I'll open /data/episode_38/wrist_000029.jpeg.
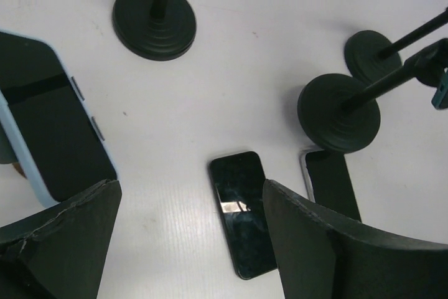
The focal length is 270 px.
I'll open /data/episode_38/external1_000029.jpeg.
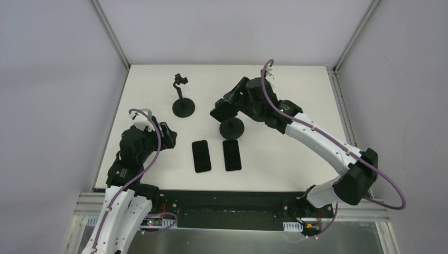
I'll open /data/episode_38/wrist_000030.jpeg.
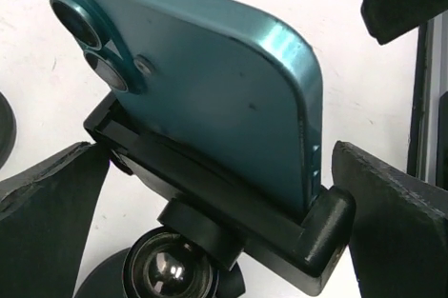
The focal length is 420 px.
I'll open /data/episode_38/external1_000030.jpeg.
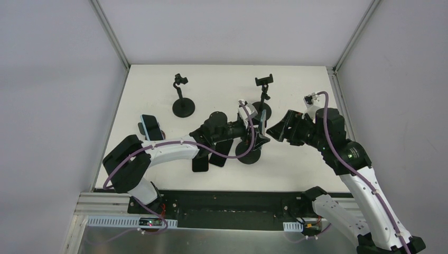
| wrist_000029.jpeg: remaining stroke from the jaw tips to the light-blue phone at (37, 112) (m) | 0.071 |
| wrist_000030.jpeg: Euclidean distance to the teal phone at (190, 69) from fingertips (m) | 0.068 |
